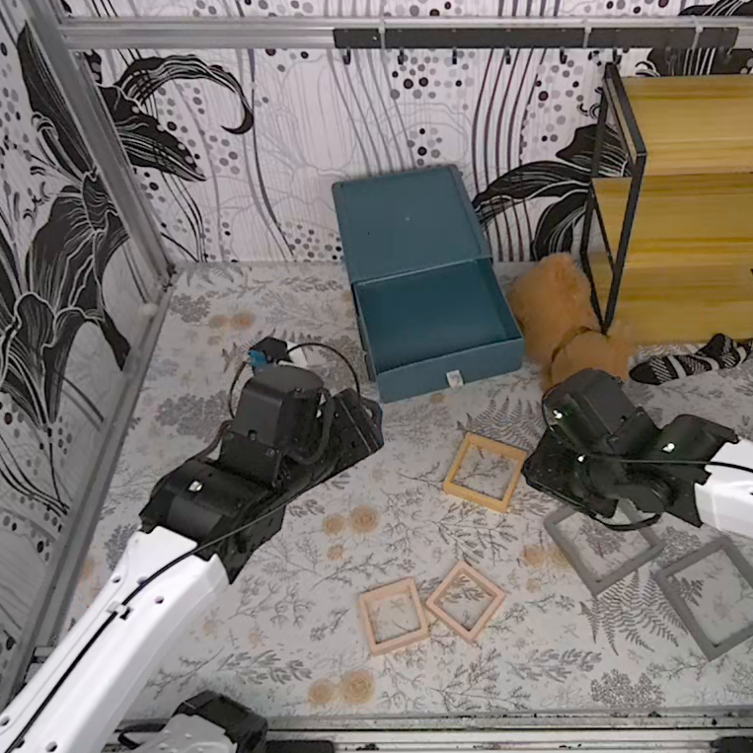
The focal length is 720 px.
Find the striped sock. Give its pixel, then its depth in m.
(717, 350), 1.099 m
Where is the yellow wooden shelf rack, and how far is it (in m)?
(717, 204), 1.085 m
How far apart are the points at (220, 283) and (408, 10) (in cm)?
55.4
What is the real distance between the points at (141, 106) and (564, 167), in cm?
63.0
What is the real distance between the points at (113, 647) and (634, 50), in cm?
90.4
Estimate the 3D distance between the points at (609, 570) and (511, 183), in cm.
60.8
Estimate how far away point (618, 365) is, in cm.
97.9
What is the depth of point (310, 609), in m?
0.88
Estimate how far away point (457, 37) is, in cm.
92.1
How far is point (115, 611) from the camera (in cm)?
46.1
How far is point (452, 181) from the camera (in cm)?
103.3
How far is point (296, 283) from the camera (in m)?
1.21
